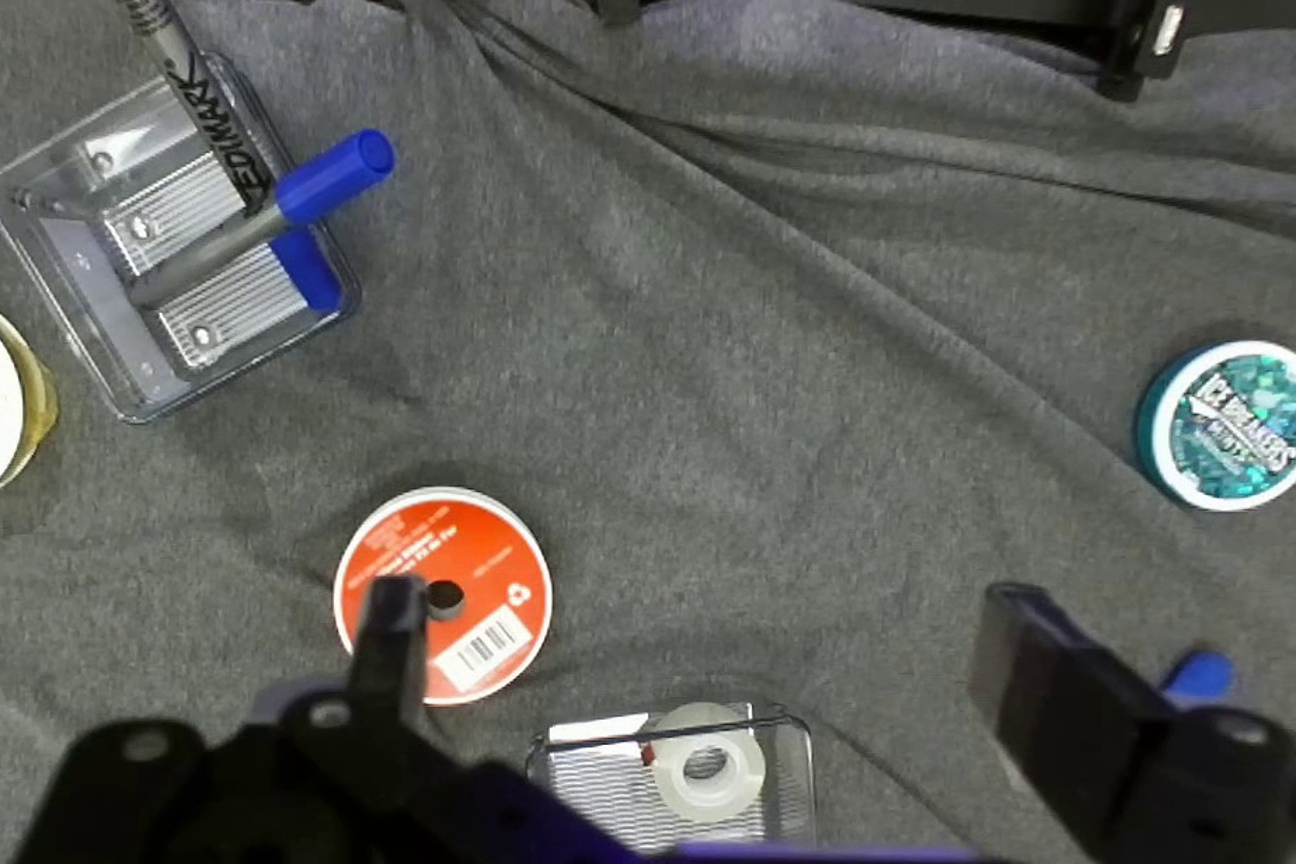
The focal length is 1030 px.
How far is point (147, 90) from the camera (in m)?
0.427
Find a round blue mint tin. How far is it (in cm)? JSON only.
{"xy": [1232, 408], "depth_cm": 48.0}
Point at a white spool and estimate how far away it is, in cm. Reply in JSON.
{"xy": [716, 797], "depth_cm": 50.9}
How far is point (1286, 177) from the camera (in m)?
0.467
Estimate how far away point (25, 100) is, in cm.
45.5
